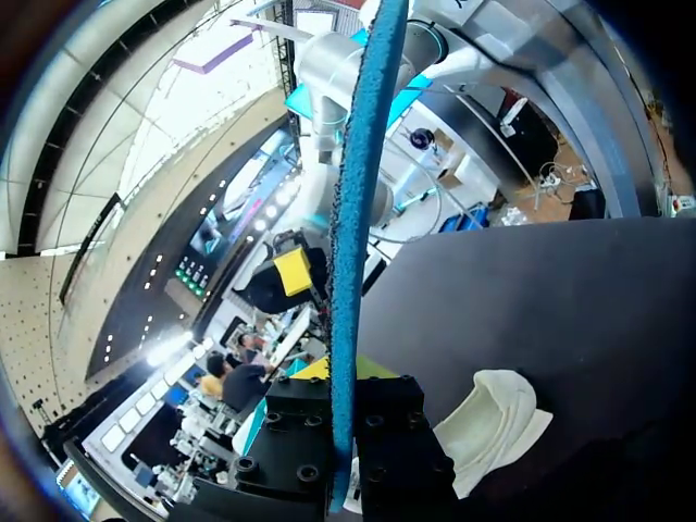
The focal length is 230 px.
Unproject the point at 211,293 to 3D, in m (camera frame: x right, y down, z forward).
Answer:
(-3.798, 0.751, 5.717)

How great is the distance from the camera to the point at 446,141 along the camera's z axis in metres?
2.348

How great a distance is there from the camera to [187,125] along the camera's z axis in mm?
3690

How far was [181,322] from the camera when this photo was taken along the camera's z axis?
5.353 meters

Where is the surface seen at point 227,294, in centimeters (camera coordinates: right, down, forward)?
(-325.5, 76.3, 575.8)

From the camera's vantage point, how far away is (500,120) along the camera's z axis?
126.9 cm

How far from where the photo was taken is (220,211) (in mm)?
5620

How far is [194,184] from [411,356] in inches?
242.13

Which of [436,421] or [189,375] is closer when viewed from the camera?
[436,421]

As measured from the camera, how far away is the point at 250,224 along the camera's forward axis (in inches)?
228.65

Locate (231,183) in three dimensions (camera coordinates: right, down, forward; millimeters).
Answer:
(-3214, -2344, 5600)

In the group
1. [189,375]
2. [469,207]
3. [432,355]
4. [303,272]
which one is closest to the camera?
[303,272]

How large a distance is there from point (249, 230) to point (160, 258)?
2809mm

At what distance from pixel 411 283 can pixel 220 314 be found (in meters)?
6.352

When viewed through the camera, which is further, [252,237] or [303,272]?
[252,237]

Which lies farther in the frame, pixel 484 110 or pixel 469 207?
pixel 469 207

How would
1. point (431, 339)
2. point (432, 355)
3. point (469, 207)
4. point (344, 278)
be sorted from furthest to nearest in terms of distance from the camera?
point (469, 207), point (431, 339), point (432, 355), point (344, 278)

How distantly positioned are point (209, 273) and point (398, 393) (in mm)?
6820

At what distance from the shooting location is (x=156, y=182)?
13.542ft

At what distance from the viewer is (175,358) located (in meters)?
5.134

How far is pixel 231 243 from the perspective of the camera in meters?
5.761

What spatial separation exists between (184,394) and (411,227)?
6.947 meters

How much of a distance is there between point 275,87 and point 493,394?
22.375ft
